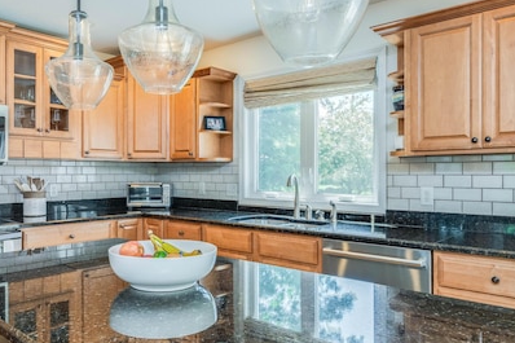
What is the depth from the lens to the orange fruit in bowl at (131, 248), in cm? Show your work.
Edges: (118, 250), (144, 250)
Physical span across the line of sight ≈ 7.9 cm
Span in pixels = 144 - 118 = 26 px
Focal length ≈ 440 px
Depth = focal length × physical span / span in pixels = 440 × 7.9 / 26 = 133.7 cm
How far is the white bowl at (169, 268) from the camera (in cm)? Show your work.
Edges: (109, 266), (216, 259)
Physical span across the line of sight ≈ 30.6 cm
Span in pixels = √((216 - 109)² + (266 - 259)²) = 107 px
Depth = focal length × physical span / span in pixels = 440 × 30.6 / 107 = 125.8 cm
